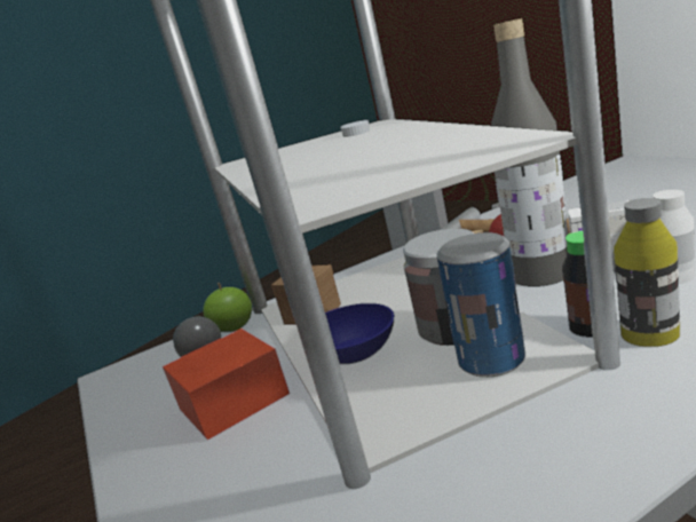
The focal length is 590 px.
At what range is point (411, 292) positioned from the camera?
60.9 centimetres

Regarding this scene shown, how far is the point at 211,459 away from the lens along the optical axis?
53.6 centimetres

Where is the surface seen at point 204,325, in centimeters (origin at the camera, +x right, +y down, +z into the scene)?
(-17.1, 7.7, 71.1)

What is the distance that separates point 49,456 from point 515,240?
2292mm

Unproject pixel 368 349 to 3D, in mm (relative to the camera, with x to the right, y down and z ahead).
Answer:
(20, 90, 595)

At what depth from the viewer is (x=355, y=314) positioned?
2.229 feet

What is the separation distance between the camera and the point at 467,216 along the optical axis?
948 millimetres

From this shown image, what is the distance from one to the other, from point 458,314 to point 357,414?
0.130 metres

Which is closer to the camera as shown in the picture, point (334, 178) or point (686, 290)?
point (334, 178)

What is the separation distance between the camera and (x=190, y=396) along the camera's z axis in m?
0.550

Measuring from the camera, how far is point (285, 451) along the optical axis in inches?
20.42

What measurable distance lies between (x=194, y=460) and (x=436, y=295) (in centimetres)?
27.5

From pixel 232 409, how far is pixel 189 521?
12.6 centimetres

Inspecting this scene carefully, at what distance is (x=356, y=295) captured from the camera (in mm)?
796

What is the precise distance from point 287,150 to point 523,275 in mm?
336

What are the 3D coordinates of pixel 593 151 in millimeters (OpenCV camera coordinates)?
(189, -84, 443)

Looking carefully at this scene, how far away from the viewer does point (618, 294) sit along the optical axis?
0.534m

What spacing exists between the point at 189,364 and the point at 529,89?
1.527 feet

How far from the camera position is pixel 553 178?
65.6cm
